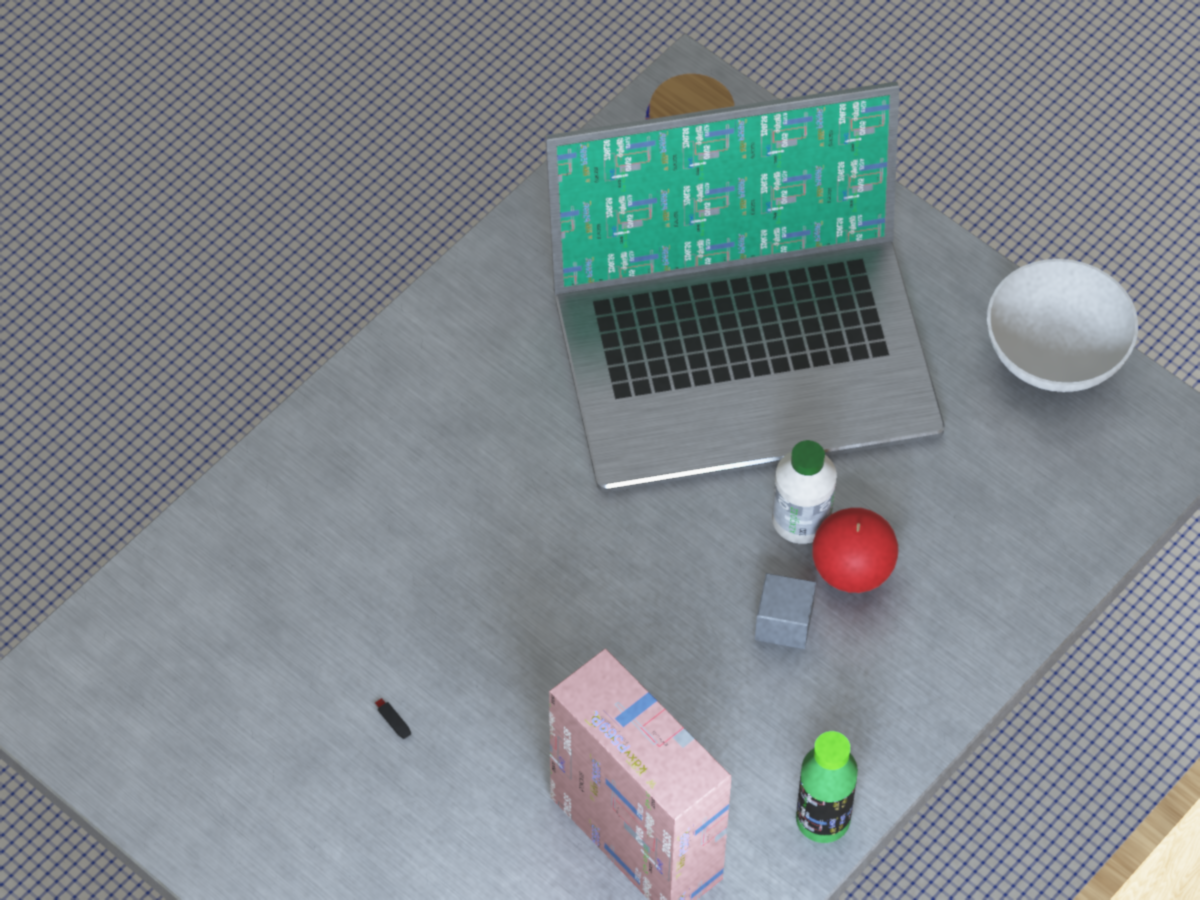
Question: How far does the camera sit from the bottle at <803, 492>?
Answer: 3.40 m.

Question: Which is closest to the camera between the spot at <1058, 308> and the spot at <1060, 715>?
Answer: The spot at <1058, 308>.

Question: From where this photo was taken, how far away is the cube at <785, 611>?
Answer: 3.38 m.

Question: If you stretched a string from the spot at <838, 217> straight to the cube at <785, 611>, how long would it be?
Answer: 0.43 m.

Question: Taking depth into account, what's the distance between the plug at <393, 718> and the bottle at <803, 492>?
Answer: 0.42 m.

